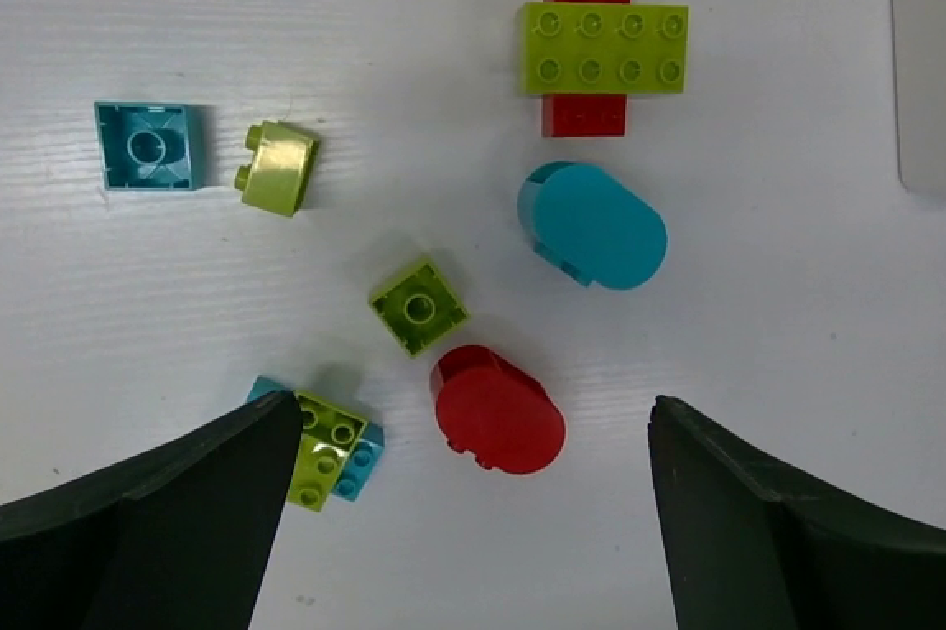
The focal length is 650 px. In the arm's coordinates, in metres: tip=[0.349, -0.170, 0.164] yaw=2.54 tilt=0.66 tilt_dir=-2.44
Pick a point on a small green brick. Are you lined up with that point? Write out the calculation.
Small green brick: at (418, 305)
Where the gripper would land, going straight down: (416, 299)
Error right in the picture ≈ 0.001 m
Error up in the picture ≈ -0.003 m
Picture right, in the arm's axes = (cos(yaw), sin(yaw)) = (cos(2.54), sin(2.54)) = (-0.824, 0.566)
Picture up, in the arm's axes = (-sin(yaw), cos(yaw)) = (-0.566, -0.824)
Move = error right * picture right + error up * picture up = 0.001 * (-0.824, 0.566) + (-0.003) * (-0.566, -0.824) = (0.001, 0.003) m
Target = tip + move = (0.349, -0.170) + (0.001, 0.003) = (0.350, -0.167) m
Length of the move = sqrt(0.001^2 + 0.003^2) = 0.003 m
Lined up (within 0.02 m)? 0.003 < 0.02, so yes
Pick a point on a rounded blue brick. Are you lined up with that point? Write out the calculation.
Rounded blue brick: at (598, 229)
Where the gripper would land, going straight down: (416, 299)
Error right in the picture ≈ 0.074 m
Error up in the picture ≈ 0.030 m
Picture right, in the arm's axes = (cos(yaw), sin(yaw)) = (cos(2.54), sin(2.54)) = (-0.824, 0.566)
Picture up, in the arm's axes = (-sin(yaw), cos(yaw)) = (-0.566, -0.824)
Move = error right * picture right + error up * picture up = 0.074 * (-0.824, 0.566) + 0.030 * (-0.566, -0.824) = (-0.078, 0.017) m
Target = tip + move = (0.349, -0.170) + (-0.078, 0.017) = (0.271, -0.153) m
Length of the move = sqrt((-0.078)^2 + 0.017^2) = 0.080 m
Lined up (within 0.02 m)? 0.080 >= 0.02, so no
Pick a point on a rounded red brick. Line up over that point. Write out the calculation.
Rounded red brick: at (499, 413)
Where the gripper would land, going straight down: (416, 299)
Error right in the picture ≈ 0.034 m
Error up in the picture ≈ -0.049 m
Picture right, in the arm's axes = (cos(yaw), sin(yaw)) = (cos(2.54), sin(2.54)) = (-0.824, 0.566)
Picture up, in the arm's axes = (-sin(yaw), cos(yaw)) = (-0.566, -0.824)
Move = error right * picture right + error up * picture up = 0.034 * (-0.824, 0.566) + (-0.049) * (-0.566, -0.824) = (0.000, 0.060) m
Target = tip + move = (0.349, -0.170) + (0.000, 0.060) = (0.349, -0.110) m
Length of the move = sqrt(0.000^2 + 0.060^2) = 0.060 m
Lined up before the move (within 0.02 m)? 0.060 >= 0.02, so no
